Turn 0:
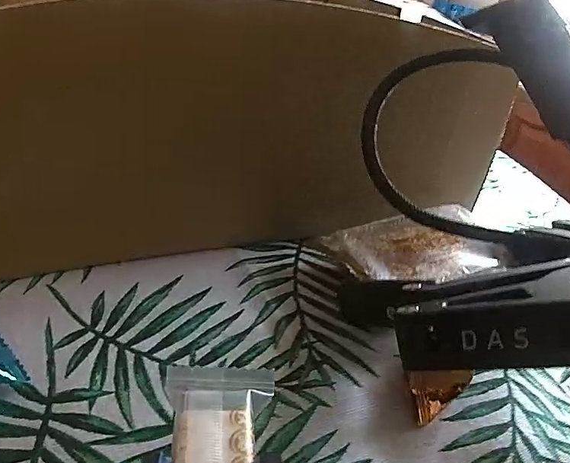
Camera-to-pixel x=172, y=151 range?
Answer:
Approx. 0.183m
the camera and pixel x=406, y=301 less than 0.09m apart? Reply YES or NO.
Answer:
NO
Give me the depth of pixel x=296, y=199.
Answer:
Approx. 0.224m
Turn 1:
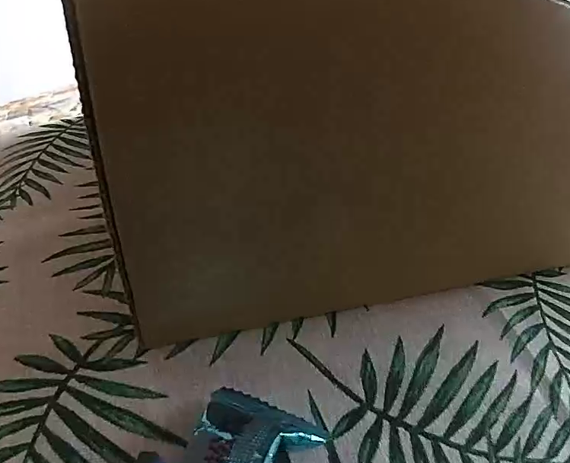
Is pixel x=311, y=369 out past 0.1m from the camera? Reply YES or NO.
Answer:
YES
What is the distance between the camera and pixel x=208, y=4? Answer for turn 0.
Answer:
Approx. 0.152m
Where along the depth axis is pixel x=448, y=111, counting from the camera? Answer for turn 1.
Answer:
Approx. 0.122m
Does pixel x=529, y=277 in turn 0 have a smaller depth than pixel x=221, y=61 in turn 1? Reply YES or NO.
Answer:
NO
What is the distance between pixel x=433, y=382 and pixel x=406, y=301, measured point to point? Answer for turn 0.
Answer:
Approx. 0.030m
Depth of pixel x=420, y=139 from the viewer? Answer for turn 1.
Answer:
Approx. 0.126m
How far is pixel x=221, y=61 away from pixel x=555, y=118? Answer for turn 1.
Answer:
Approx. 0.110m
